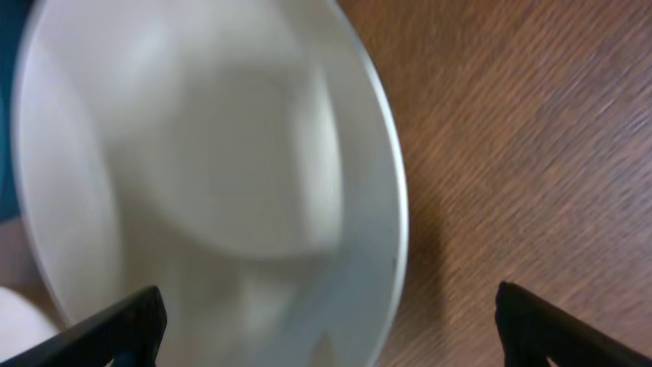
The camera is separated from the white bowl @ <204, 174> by 18 cm.
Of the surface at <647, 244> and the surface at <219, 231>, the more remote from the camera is the surface at <219, 231>.
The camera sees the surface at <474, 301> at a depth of 13 cm.
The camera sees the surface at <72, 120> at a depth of 17 cm.
